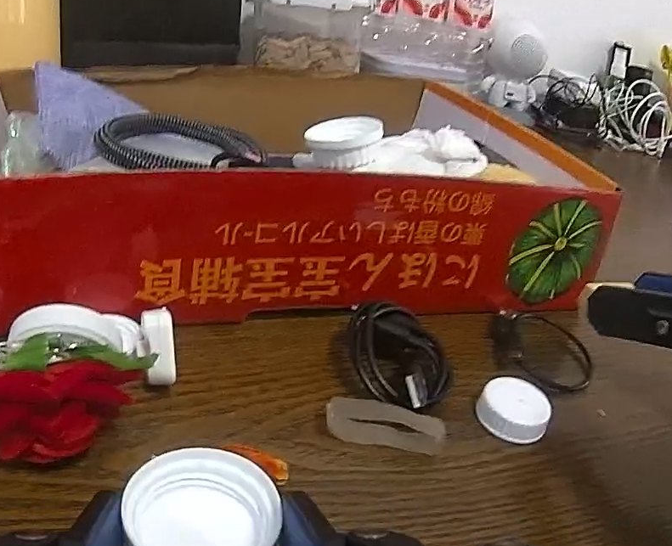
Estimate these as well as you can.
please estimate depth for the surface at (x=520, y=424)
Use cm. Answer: 22.9
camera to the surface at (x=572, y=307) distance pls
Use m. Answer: 0.336
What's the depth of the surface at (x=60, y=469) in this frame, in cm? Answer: 18.0
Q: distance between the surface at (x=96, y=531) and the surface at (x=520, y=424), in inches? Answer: 6.6
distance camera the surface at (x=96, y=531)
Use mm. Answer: 107
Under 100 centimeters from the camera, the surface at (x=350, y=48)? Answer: Yes
